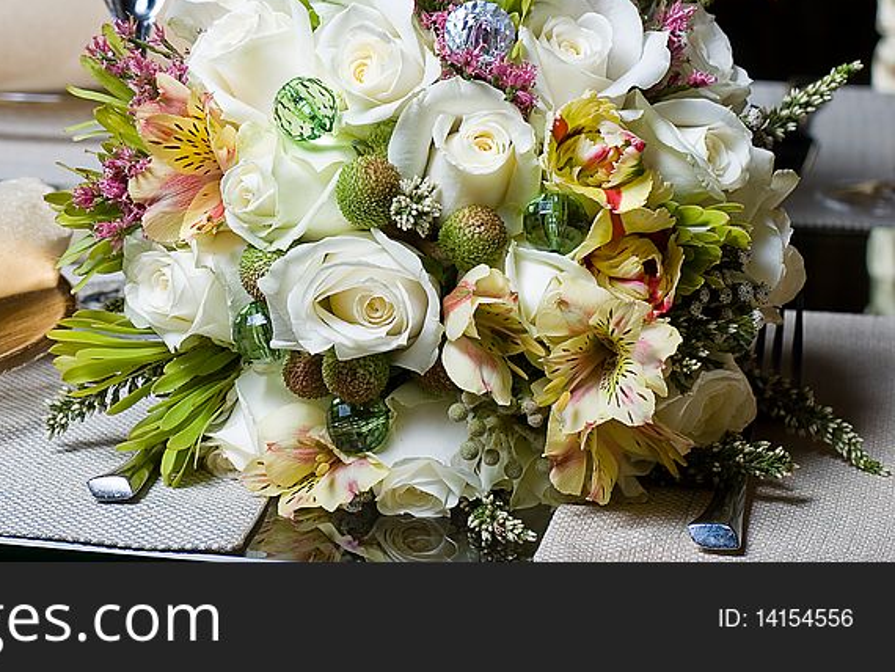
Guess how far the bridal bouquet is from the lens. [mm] The depth is 914 millimetres.
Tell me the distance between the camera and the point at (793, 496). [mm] Estimated at 942 millimetres.
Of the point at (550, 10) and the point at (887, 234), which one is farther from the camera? It's the point at (887, 234).
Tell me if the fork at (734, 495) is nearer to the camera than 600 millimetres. No
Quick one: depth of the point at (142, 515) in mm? Estimated at 927 millimetres.
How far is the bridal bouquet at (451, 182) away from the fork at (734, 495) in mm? About 140 millimetres, straight-line.
